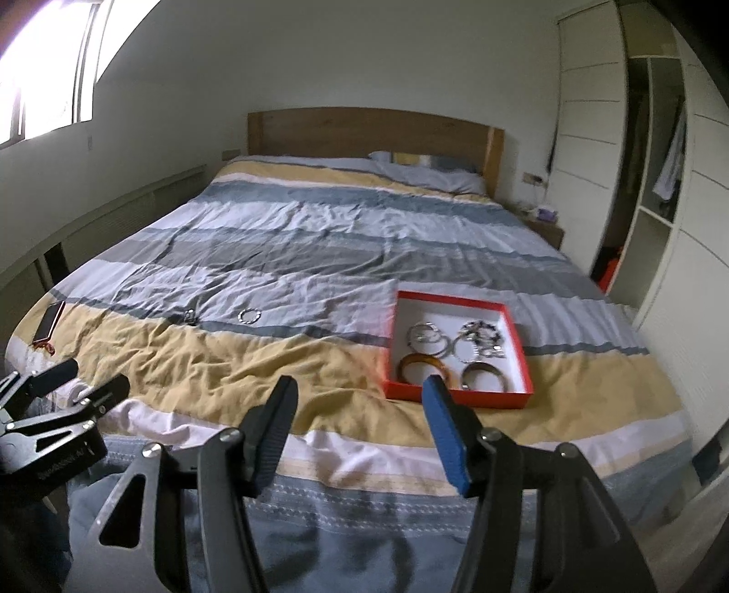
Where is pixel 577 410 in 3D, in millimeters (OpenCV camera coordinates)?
(335, 160, 313)

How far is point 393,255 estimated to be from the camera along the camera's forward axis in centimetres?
69.1

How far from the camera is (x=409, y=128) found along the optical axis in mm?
1600

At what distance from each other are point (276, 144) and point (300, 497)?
208.3 cm

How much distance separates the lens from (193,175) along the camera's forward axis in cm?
174.5

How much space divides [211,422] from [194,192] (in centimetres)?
219.8

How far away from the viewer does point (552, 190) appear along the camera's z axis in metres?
1.655

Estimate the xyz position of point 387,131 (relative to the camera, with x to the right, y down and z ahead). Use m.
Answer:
(0.179, -1.188, 1.625)

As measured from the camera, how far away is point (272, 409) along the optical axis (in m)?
0.091

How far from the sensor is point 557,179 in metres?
1.578

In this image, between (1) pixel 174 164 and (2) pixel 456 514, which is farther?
(1) pixel 174 164

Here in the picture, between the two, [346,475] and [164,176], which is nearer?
[346,475]

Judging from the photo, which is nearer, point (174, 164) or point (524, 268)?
point (524, 268)

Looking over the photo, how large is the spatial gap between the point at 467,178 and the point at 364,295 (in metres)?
1.430

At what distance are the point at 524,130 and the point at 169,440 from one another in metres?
2.424

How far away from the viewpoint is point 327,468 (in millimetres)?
249

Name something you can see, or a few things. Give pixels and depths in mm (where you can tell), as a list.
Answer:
- nightstand (545, 226): 1572 mm
- amber bangle (426, 367)
- beaded bracelet (483, 333)
- silver bracelet (249, 316)
- red box (501, 396): 319 mm

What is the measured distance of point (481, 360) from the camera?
0.411 meters
